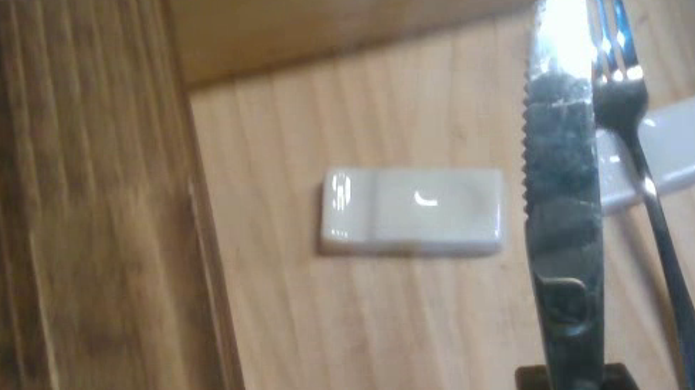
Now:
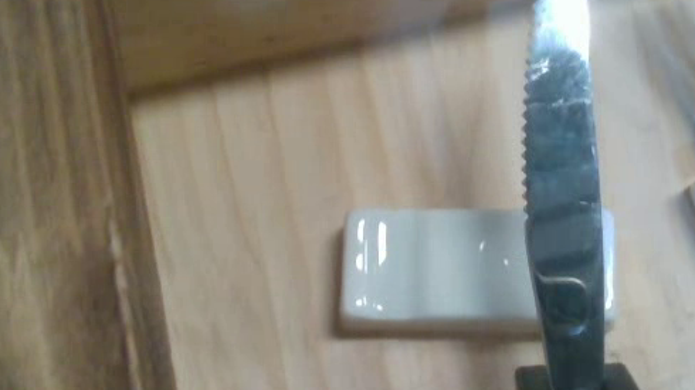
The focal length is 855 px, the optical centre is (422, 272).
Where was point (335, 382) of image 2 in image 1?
[318, 285]
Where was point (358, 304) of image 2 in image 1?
[332, 232]
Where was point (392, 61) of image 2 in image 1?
[357, 64]
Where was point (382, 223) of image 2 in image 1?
[349, 176]
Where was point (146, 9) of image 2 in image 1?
[190, 34]
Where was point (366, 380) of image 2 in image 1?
[339, 284]
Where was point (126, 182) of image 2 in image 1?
[194, 153]
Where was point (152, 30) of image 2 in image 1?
[193, 47]
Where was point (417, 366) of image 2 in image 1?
[373, 274]
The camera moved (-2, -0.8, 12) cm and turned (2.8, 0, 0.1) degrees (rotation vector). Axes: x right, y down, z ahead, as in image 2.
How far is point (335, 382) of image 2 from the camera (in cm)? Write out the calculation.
In image 1: (318, 285)
Lens distortion: small
Corrected for the turn = (318, 285) rotated by (-2.8, 0, -0.1) degrees = (318, 327)
Disparity in y = 327 - 382 = -55 px
Pixels from centre = 327 - 272 = 55 px
Depth = (focal length × move down - pixels from centre × move ahead) / disparity = (855 × (-0.8) - 55 × 12) / (-55) = (-684 - 660) / (-55) = -1344 / (-55) = 24.4 cm
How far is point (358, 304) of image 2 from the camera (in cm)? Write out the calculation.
In image 1: (332, 232)
Lens distortion: small
Corrected for the turn = (332, 232) rotated by (-2.8, 0, -0.1) degrees = (332, 274)
Disparity in y = 274 - 304 = -30 px
Pixels from centre = 274 - 272 = 2 px
Depth = (focal length × move down - pixels from centre × move ahead) / disparity = (855 × (-0.8) - 2 × 12) / (-30) = (-684 - 24) / (-30) = -708 / (-30) = 23.6 cm
